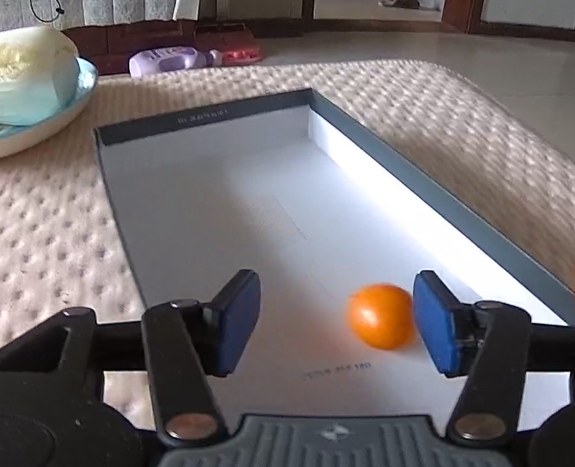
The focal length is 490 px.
[request] What distance is there between the shallow white box at (234, 181) and the spot at pixel (219, 145)? Tell me briefly.
[reply] Estimated: 37mm.
[request] In terms of distance to the camera, which is greater: the small orange at (380, 315) or the shallow white box at (234, 181)? Answer in a sentence.
[reply] The more distant is the shallow white box.
[request] Looking at this photo, is the blue bowl at (14, 144) farther from the camera than the spot at pixel (491, 77)?
[reply] No
[request] At what distance from the camera does the spot at pixel (219, 145) appear? Tell me briefly.
[reply] About 355mm.
[request] Calculate the distance from the small orange at (380, 315) to the blue bowl at (14, 144). Tell me briefly.
[reply] roughly 298mm
[request] Measure the straight-line distance from the spot at pixel (445, 220) to the spot at pixel (72, 119). Tell me briefly.
[reply] roughly 306mm
[request] Is the spot at pixel (445, 220) less than 600mm away from where the picture was taken?
[reply] Yes
